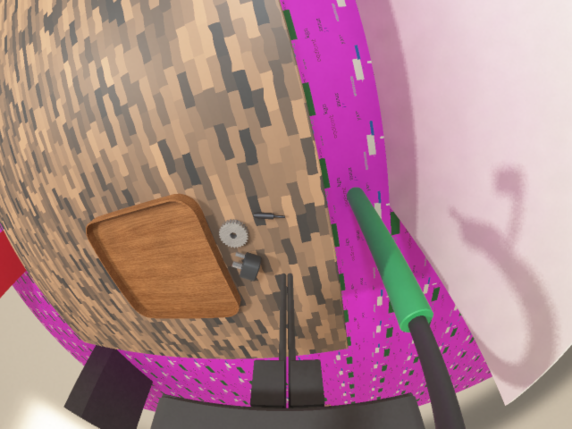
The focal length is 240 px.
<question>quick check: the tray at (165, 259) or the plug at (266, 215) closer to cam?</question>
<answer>plug</answer>
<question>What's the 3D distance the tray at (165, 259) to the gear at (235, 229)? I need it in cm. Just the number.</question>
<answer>17.8</answer>
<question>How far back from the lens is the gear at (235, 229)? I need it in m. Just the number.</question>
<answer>0.391</answer>
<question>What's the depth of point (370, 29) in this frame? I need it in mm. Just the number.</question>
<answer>730</answer>
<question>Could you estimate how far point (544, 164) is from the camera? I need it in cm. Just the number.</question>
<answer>21.4</answer>
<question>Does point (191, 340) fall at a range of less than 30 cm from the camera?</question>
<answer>No.</answer>
